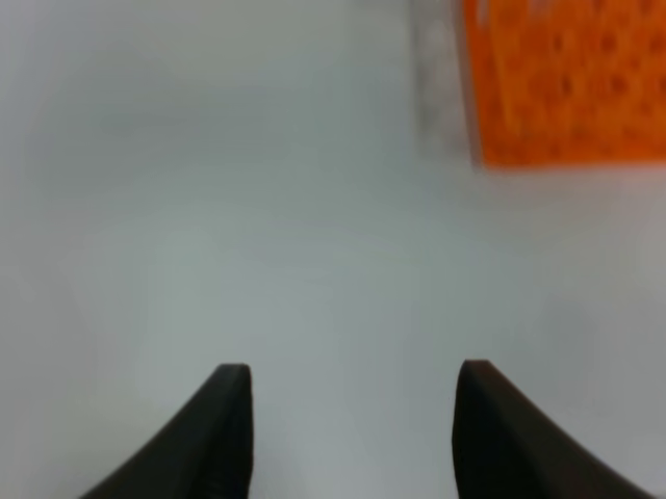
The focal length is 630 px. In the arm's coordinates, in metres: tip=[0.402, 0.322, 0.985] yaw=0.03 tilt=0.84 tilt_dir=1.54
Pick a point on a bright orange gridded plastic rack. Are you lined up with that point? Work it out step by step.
Bright orange gridded plastic rack: pixel (569, 72)
Going straight down, the gripper lands at: (311, 495)
Offset right in the picture ≈ 0.148 m
Offset up in the picture ≈ 0.230 m
Picture right, in the arm's axes = (cos(yaw), sin(yaw)) = (cos(0.03), sin(0.03)) = (1.000, 0.030)
Picture up, in the arm's axes = (-sin(yaw), cos(yaw)) = (-0.030, 1.000)
Move = offset right × picture right + offset up × picture up = 0.148 × (1.000, 0.030) + 0.230 × (-0.030, 1.000) = (0.141, 0.234) m
Target = tip + move = (0.402, 0.322) + (0.141, 0.234) = (0.543, 0.556) m
Distance to move = √(0.141² + 0.234²) = 0.273 m
Lined up (within 0.02 m)? 0.273 ≥ 0.02, so no
